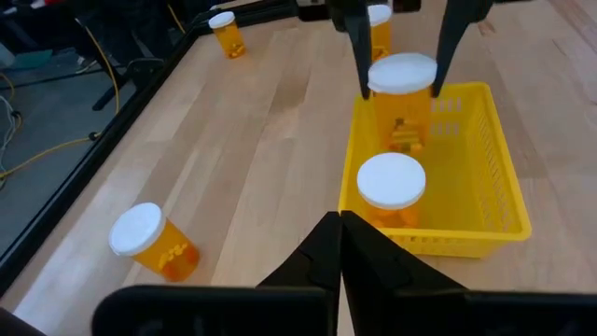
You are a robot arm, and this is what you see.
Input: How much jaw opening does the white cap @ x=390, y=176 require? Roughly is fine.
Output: 4cm
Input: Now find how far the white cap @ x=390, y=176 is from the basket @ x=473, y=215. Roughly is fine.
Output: 9cm
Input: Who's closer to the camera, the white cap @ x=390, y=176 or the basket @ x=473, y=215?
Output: the white cap
